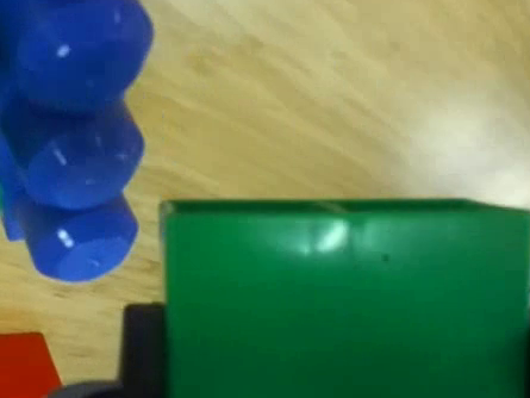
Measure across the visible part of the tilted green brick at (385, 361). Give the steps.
True span ≈ 6.0 cm
Edges: (169, 361), (525, 361)
Apparent span = 525 − 169 = 356 px
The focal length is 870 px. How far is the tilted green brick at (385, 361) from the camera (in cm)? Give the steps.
Distance from the camera = focal length × true span / apparent span = 870 × 6.0 / 356 = 14.7 cm
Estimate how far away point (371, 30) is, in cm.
35.0
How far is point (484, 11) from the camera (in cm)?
37.4
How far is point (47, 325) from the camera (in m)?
0.459
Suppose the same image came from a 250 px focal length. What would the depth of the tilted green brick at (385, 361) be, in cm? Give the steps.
Distance from the camera = focal length × true span / apparent span = 250 × 6.0 / 356 = 4.2 cm
